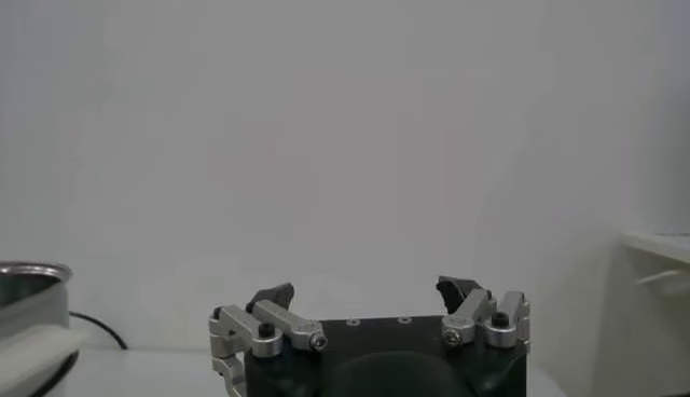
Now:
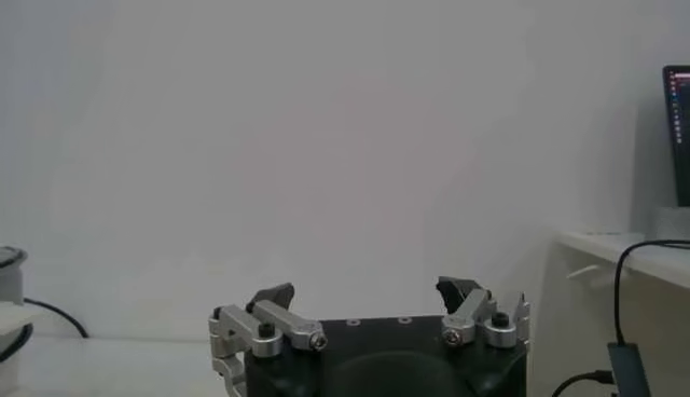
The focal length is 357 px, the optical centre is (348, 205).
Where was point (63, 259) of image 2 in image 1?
[99, 269]
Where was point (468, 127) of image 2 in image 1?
[519, 121]
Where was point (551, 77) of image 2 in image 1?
[611, 62]
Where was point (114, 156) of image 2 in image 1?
[148, 164]
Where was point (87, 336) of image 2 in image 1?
[126, 347]
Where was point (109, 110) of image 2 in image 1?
[141, 116]
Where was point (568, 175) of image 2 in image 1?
[632, 169]
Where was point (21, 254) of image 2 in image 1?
[67, 271]
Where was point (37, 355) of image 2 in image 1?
[78, 367]
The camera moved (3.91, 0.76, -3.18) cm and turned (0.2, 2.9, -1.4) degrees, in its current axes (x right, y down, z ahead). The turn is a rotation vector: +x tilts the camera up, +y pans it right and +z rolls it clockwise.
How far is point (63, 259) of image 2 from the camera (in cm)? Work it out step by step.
In image 1: (99, 269)
Lens distortion: small
Without the rotation = (99, 269) rotated by (-0.2, -2.9, 1.4) degrees = (69, 266)
Shift in y = 266 - 259 = 7 px, too small to triangulate
Estimated depth ≈ 64.2 cm
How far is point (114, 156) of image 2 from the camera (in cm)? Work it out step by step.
In image 1: (148, 164)
Lens distortion: small
Without the rotation = (148, 164) rotated by (-0.2, -2.9, 1.4) degrees = (125, 159)
Shift in x = 125 - 114 = 11 px
Pixels from centre = 125 - 348 = -223 px
Depth = (focal length × move right - pixels from centre × move ahead) / shift = (357 × 3.91 - (-223) × (-3.18)) / 11 = (1395.87 - 709.14) / 11 = 686.73 / 11 = 62.4 cm
